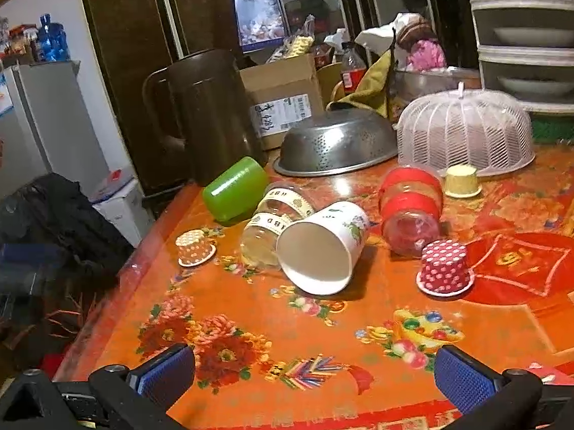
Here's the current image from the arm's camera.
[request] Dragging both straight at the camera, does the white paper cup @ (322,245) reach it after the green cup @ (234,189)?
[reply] no
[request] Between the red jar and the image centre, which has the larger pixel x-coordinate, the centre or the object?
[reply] the object
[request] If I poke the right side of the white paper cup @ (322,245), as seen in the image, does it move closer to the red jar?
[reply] no
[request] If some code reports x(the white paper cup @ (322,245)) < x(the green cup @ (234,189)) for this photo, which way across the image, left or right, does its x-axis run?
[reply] left
